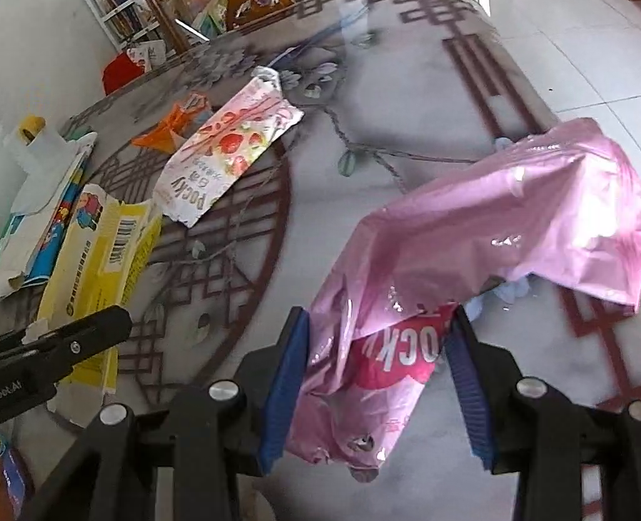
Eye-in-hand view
In camera coordinates, the strawberry Pocky wrapper located at (229, 146) has a depth of 346 mm.
The estimated depth of the table located at (505, 127) from the camera is 282 mm.
Out of the spot at (199, 347) and the spot at (486, 328), closest to the camera is the spot at (486, 328).
By my estimate, the orange wrapper located at (167, 127) is 394 mm from the camera.
Checking the spot at (331, 52) against the spot at (147, 85), the farther from the camera turns out to be the spot at (147, 85).
Looking through the camera, the spot at (595, 110) is about 1079 mm away.
The real-world distance between the spot at (64, 204) and the table located at (505, 127) is approximately 587 mm.
Along the optical axis, the spot at (85, 65) is offset behind the spot at (64, 204) by 363 mm.
